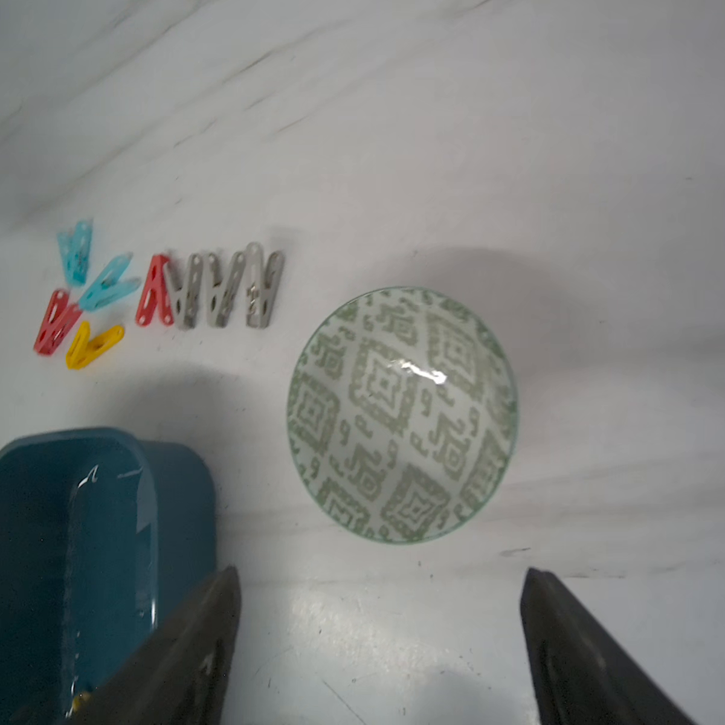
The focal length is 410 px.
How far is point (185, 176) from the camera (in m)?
0.352
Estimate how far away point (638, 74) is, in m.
0.244
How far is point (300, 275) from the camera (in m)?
0.298
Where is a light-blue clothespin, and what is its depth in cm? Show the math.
Pixel: (75, 240)
Endpoints: (74, 228), (74, 285)
Span in the image = 285 - 228 = 57 px
Real span ≈ 5.5 cm
Distance from the camera = focal length × real span / span in the image = 410 × 5.5 / 57 = 39.6 cm
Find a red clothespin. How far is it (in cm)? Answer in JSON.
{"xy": [63, 313], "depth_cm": 36.2}
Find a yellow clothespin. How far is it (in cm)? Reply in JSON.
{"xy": [87, 348], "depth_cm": 35.0}
